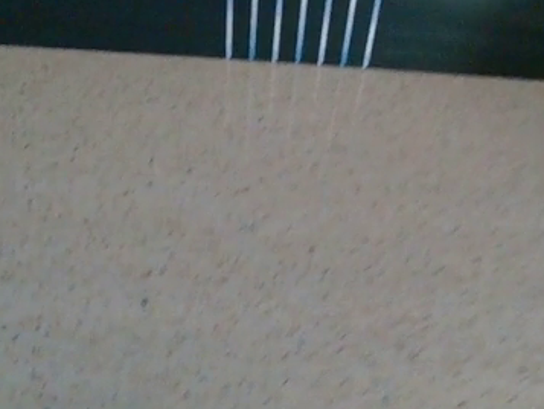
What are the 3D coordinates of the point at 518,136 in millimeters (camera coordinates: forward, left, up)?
(433, -181, 49)

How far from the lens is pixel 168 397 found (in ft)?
0.856

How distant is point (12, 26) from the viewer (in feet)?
1.548

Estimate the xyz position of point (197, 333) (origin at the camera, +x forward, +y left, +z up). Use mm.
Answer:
(287, 36, -63)

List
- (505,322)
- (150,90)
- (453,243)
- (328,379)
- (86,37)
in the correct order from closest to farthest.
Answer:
1. (328,379)
2. (505,322)
3. (453,243)
4. (150,90)
5. (86,37)

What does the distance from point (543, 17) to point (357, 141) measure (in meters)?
0.191

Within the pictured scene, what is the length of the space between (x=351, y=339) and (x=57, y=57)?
1.070 feet

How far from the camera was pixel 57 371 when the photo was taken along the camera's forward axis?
0.875ft

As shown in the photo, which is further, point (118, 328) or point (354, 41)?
point (354, 41)

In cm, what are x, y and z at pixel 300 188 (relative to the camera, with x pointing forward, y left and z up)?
(37.3, -1.8, 1.0)

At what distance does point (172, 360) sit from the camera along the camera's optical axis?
275 mm

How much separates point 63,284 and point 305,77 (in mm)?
256

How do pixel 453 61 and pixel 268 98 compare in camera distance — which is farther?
pixel 453 61

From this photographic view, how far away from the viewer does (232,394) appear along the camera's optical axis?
10.40 inches

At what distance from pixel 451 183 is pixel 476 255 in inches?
2.49

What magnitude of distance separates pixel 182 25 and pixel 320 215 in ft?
0.685

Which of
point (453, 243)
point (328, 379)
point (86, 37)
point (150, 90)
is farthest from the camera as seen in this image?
point (86, 37)

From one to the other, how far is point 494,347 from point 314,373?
94mm

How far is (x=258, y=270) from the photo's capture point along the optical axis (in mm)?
320

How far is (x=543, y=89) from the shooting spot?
0.486m

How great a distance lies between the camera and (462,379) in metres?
0.277

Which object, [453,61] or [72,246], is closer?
[72,246]

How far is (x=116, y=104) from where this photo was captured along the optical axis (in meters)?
0.426
